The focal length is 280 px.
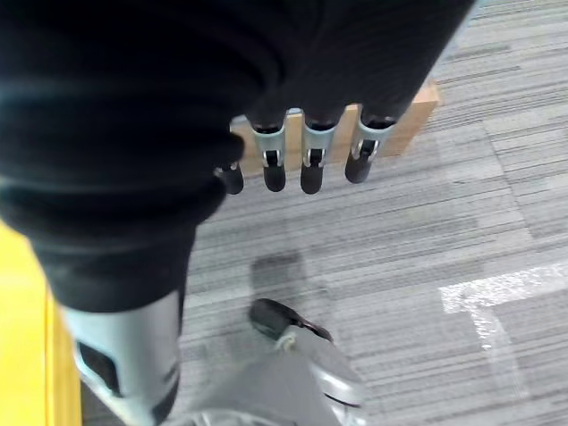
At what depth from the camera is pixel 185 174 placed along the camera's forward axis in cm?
6.6

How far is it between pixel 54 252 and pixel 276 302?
0.55 meters

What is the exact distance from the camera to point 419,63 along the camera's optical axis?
9.0 cm

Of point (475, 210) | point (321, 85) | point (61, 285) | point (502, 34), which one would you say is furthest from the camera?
point (502, 34)

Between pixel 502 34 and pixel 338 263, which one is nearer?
pixel 338 263

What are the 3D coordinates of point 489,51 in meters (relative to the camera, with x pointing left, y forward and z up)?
(-0.524, 0.766, 0.413)

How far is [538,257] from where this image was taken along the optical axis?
1.970 ft

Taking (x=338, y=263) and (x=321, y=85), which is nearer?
(x=321, y=85)

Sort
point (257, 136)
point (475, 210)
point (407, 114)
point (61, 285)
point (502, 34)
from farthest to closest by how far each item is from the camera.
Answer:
point (502, 34) > point (475, 210) > point (407, 114) > point (257, 136) > point (61, 285)

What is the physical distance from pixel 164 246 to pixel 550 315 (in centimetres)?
76.2

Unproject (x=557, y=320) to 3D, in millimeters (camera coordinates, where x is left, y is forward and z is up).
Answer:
(-532, 558, -209)

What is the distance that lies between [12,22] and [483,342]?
0.72 m

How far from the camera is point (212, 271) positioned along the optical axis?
0.60 metres

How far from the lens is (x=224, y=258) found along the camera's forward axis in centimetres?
60.8

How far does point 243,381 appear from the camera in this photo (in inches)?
7.66

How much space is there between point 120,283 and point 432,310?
63.7 centimetres

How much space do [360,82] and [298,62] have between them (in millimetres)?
26

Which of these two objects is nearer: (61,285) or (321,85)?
(61,285)

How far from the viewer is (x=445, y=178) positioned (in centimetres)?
66.9

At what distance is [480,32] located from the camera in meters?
0.79

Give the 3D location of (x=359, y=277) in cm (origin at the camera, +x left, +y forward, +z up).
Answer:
(-15.9, 60.3, -13.8)

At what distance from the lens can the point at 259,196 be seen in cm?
65.5

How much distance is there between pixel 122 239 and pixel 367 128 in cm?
11.4
